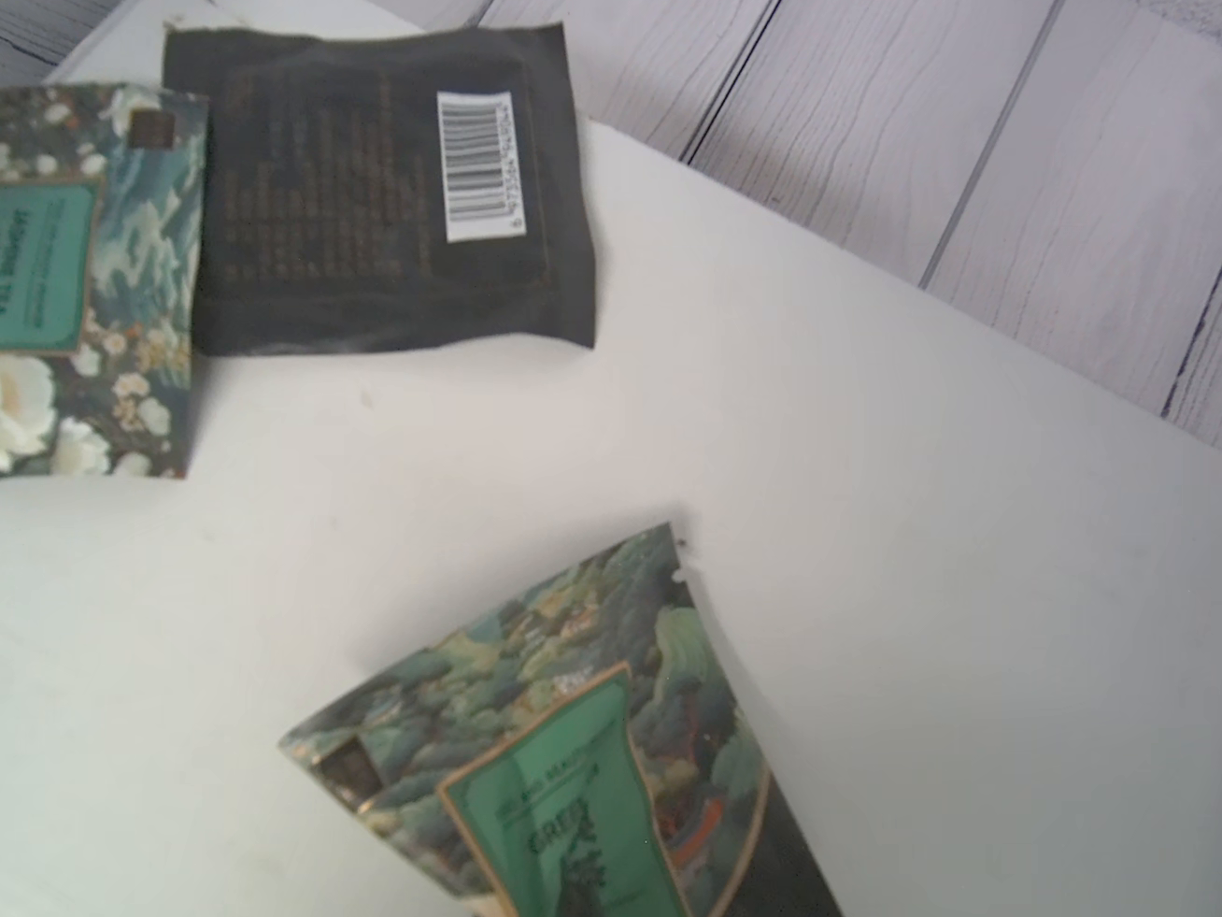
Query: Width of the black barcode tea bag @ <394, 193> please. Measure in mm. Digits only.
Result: 77
